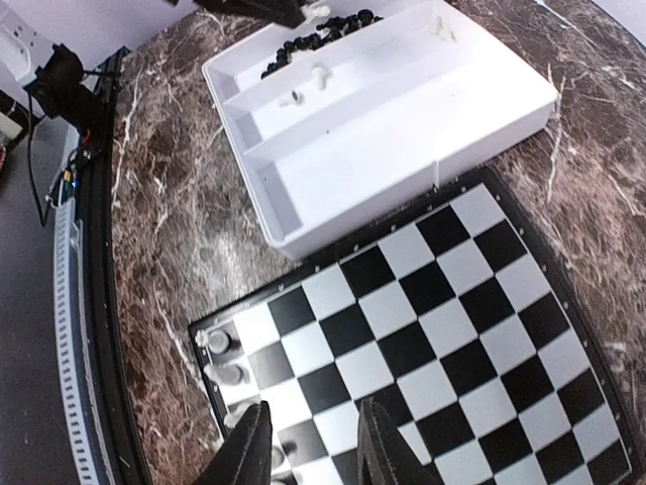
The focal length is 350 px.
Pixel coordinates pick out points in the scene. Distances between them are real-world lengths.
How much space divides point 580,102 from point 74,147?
2.330ft

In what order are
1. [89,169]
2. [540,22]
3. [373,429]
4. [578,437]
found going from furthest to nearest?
[89,169], [540,22], [578,437], [373,429]

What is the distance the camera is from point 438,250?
9.38 inches

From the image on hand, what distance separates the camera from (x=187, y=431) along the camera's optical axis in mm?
263

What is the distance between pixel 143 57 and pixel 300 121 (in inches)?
16.85

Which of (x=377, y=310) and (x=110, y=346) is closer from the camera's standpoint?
(x=377, y=310)

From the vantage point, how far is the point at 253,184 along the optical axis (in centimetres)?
28.6

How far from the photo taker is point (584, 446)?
0.517 feet

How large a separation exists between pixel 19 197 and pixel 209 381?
0.583 m

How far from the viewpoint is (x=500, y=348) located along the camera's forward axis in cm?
20.2

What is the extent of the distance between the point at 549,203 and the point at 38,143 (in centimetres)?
85.5

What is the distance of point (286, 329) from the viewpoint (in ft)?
0.829

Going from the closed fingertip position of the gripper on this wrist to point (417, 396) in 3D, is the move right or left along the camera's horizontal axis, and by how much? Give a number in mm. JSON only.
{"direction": "right", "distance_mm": 69}

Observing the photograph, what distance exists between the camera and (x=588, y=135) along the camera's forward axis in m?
0.240

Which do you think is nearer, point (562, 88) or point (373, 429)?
point (373, 429)

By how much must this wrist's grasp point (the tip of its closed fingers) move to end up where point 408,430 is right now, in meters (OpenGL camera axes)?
(0.063, -0.073, -0.109)

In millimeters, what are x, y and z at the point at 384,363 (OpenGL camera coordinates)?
(48, -82, -223)

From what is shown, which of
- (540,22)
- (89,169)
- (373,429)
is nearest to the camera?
(373,429)

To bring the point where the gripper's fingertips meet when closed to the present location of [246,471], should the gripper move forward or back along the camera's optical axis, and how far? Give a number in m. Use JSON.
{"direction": "back", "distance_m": 0.027}

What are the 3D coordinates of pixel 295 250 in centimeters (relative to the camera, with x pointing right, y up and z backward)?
(-1.4, -0.5, -26.0)

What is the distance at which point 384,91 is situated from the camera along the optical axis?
0.299 meters

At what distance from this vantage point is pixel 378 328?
0.233 metres

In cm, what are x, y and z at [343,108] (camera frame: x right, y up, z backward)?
(2.7, 12.2, -29.8)

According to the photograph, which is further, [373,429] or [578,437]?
[578,437]

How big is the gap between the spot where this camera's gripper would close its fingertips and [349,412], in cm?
14.2

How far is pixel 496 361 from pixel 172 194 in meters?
0.346

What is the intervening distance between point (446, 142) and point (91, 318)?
41.7 centimetres
